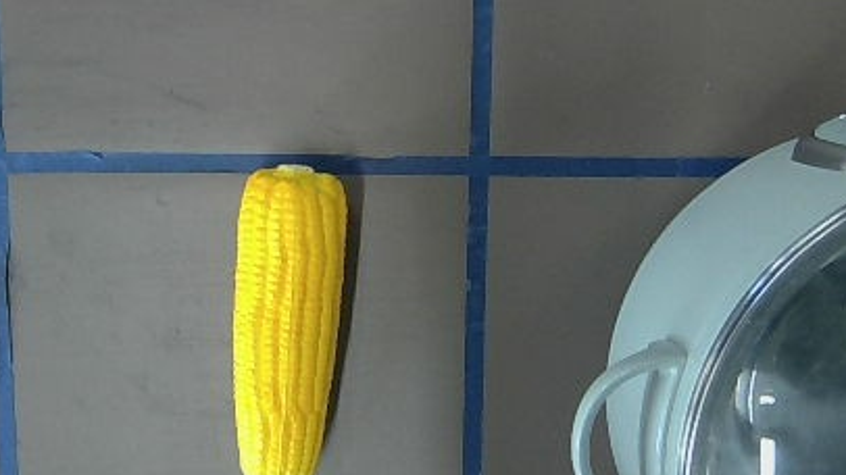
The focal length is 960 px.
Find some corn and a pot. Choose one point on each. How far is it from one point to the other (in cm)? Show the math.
Corn: pixel (290, 338), depth ≈ 44.2 cm
Pot: pixel (686, 301), depth ≈ 39.0 cm
Offset across the image ≈ 16.7 cm
Depth offset = 44.2 − 39.0 = 5.2 cm
Distance = √(offset across the image² + depth offset²) = √(16.7² + 5.2²) = 17.5 cm
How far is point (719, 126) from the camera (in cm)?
47.1
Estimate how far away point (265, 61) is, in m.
0.471
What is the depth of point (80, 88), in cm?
47.4
